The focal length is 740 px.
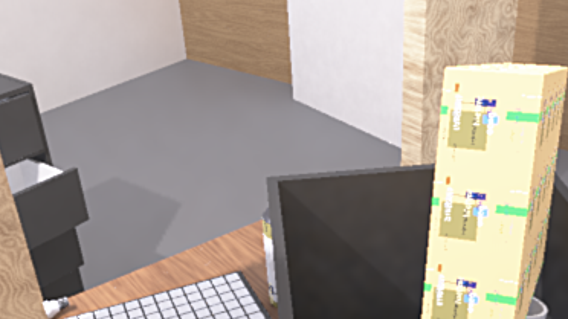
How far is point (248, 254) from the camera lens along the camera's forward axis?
3.470 ft

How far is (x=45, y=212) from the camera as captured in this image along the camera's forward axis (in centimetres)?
165.6

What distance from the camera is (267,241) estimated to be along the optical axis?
35.13 inches

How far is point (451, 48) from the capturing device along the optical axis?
198.4 centimetres

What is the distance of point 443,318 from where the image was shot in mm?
460
